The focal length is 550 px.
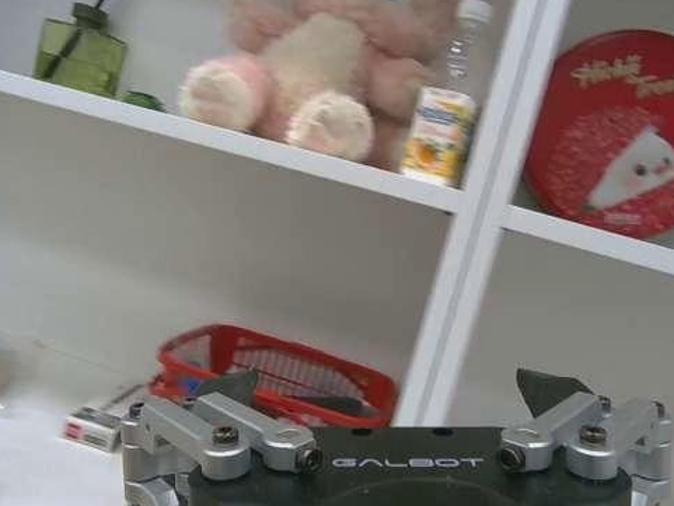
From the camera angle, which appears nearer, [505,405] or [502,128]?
[502,128]

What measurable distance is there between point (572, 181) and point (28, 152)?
699mm

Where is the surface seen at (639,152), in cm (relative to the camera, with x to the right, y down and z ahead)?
(30.7, -10.2, 54.0)

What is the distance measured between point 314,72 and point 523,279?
33.9 centimetres

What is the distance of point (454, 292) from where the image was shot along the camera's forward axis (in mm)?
428

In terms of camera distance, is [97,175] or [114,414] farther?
[97,175]

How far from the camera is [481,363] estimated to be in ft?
2.141

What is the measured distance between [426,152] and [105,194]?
0.480 m

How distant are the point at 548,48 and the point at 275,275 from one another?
42.5 centimetres

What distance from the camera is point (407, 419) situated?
44.2 centimetres

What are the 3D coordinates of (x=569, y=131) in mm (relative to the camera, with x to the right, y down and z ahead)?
(240, -126, 553)

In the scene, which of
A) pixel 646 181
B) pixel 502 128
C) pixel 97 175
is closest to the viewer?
pixel 502 128

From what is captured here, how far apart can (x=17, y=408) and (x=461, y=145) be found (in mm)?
537

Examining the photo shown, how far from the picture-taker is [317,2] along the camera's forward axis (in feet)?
1.922

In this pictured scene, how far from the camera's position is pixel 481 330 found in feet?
2.139

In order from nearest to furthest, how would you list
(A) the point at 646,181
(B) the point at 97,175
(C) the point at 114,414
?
(A) the point at 646,181, (C) the point at 114,414, (B) the point at 97,175

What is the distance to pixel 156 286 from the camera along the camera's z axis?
2.427 feet

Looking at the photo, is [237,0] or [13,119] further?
[13,119]

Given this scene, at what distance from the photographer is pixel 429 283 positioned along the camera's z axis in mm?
667

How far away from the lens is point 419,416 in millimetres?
440

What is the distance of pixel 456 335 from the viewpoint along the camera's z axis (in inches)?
16.93

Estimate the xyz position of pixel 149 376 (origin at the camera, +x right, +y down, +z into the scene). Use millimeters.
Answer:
(-252, 167, 749)

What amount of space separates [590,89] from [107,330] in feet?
2.188
